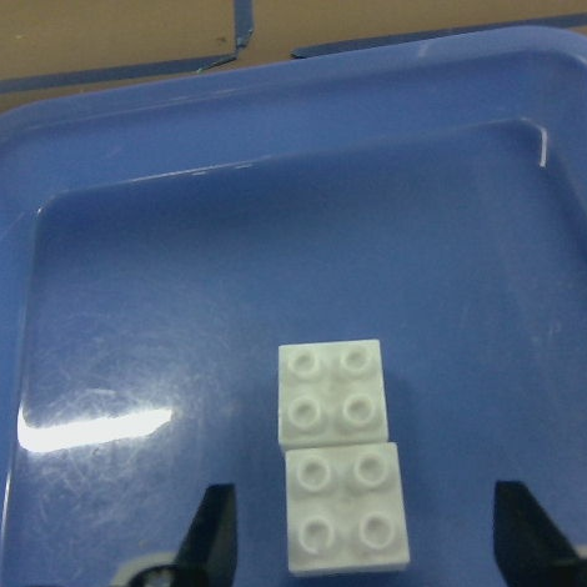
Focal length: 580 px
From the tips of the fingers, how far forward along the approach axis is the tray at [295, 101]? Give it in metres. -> 0.091
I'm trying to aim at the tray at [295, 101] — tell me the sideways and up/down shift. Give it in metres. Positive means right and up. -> [-0.023, 0.129]
